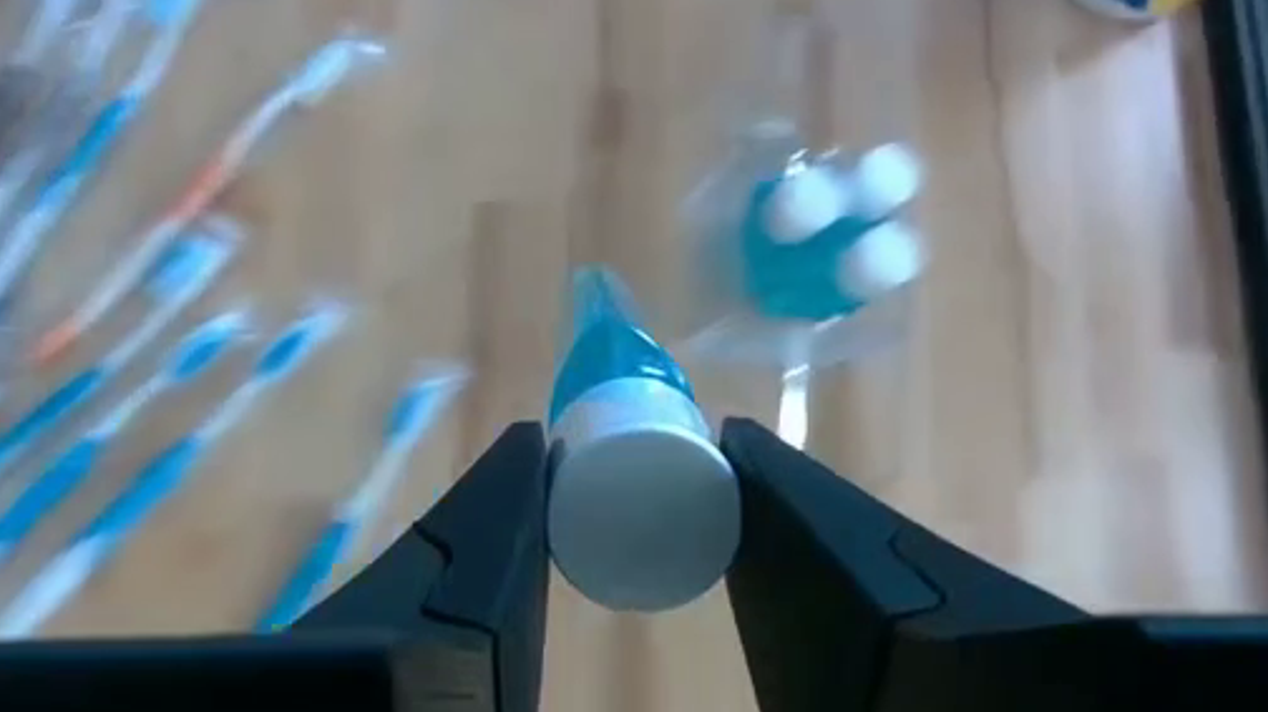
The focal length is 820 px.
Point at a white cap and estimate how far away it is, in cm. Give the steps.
Location: (642, 509)
Opposite edges: (642, 378), (642, 610)
Apparent size = 610 - 378 = 232 px
Physical size ≈ 2.9 cm
Distance = focal length * physical size / apparent size = 820 * 2.9 / 232 = 10.2 cm
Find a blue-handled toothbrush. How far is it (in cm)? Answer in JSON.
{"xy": [212, 335], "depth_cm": 33.8}
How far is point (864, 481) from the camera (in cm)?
37.5
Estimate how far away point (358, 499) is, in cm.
33.5
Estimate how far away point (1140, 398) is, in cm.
41.2
